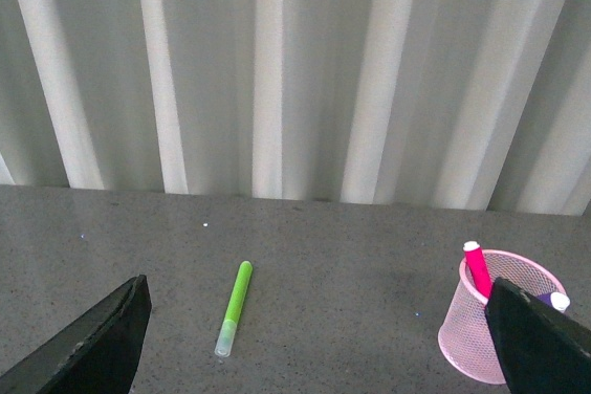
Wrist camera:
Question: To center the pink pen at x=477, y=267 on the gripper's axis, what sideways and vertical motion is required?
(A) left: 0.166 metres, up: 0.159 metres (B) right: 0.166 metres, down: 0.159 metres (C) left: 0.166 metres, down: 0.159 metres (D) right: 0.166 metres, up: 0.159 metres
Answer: B

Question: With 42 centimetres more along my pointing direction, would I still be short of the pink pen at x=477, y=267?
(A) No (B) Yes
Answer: A

